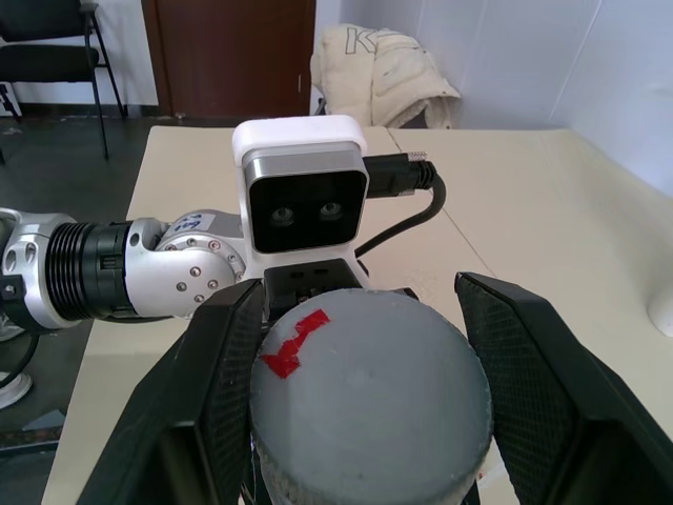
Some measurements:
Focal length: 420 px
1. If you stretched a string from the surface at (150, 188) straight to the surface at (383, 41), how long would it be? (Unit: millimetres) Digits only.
906
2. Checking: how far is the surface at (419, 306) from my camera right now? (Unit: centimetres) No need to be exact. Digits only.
9
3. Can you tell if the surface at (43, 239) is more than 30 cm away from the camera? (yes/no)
No
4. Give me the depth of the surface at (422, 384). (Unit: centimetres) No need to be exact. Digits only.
8
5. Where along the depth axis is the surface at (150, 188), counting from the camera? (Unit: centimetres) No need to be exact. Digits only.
52
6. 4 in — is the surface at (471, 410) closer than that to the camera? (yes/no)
Yes
